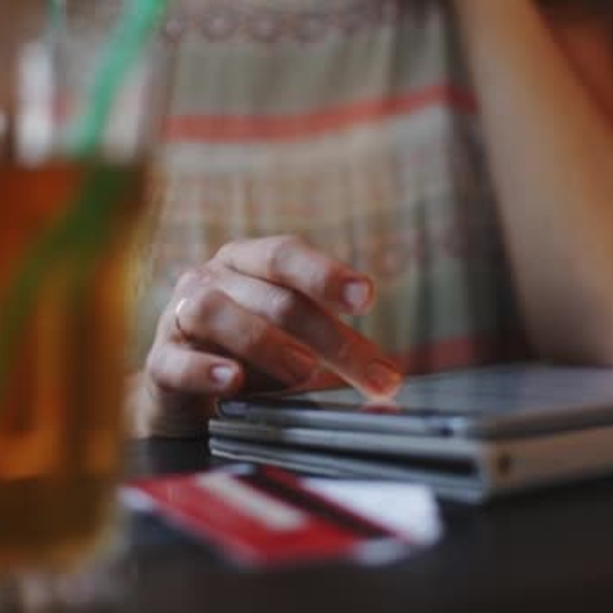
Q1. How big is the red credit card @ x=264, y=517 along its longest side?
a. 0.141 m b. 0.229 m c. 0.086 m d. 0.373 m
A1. c. 0.086 m

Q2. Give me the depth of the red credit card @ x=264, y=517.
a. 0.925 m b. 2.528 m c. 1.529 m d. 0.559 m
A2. d. 0.559 m

